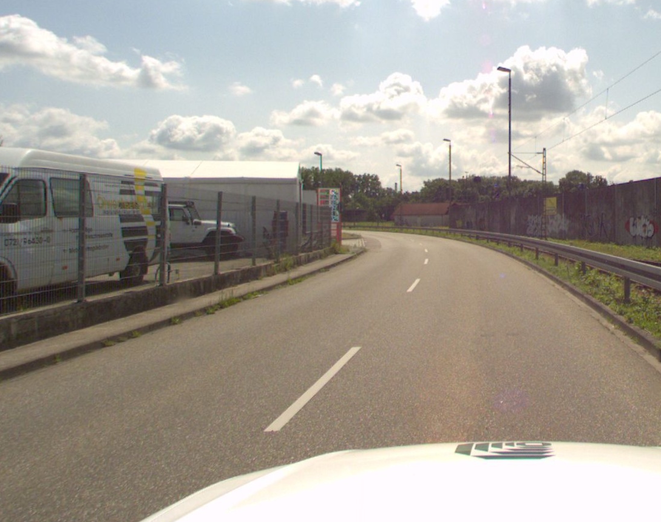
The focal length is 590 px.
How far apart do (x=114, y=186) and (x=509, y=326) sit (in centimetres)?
838

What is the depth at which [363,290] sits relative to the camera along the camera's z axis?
13.4 meters

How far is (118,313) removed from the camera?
10918mm

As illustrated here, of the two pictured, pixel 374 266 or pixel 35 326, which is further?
pixel 374 266

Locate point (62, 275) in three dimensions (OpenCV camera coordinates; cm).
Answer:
(-412, 18, 1129)

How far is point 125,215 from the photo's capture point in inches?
439

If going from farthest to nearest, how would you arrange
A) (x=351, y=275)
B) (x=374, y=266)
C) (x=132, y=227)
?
(x=374, y=266), (x=351, y=275), (x=132, y=227)

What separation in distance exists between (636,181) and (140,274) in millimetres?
29418

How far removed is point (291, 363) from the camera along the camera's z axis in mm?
6878

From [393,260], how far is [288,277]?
6786 millimetres

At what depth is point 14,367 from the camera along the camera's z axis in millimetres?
7700

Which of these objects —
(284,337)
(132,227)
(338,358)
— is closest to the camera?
(338,358)

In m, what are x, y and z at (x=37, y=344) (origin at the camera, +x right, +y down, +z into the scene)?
(-3.43, 0.98, 8.72)

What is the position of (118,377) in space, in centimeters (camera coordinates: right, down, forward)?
(-199, 114, 688)

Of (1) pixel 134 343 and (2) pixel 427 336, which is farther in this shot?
(1) pixel 134 343

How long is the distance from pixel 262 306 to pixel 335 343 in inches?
167

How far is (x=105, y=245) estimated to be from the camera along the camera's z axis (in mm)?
12377

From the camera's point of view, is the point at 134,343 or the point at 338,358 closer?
the point at 338,358

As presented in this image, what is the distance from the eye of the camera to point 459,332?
302 inches

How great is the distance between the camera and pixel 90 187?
10.2 meters

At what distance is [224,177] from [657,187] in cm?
2193

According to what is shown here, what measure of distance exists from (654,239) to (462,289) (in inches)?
897

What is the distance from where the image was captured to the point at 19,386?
699cm
